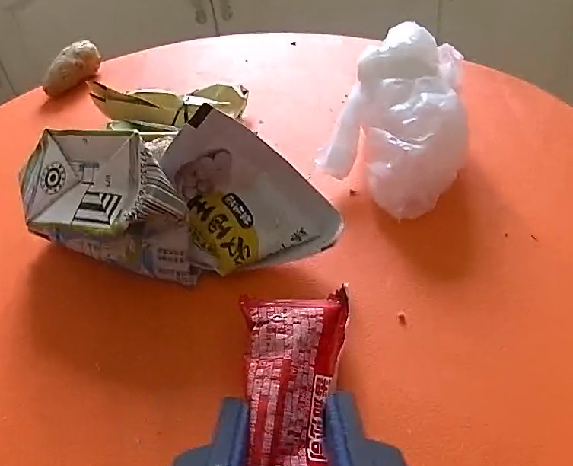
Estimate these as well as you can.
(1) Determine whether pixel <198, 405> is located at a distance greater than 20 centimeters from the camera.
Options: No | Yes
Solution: No
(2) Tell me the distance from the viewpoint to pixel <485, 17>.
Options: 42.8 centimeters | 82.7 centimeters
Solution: 82.7 centimeters
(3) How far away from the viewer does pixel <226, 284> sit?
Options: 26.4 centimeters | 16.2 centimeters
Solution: 16.2 centimeters
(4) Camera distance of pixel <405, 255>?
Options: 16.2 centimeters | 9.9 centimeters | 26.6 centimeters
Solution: 16.2 centimeters
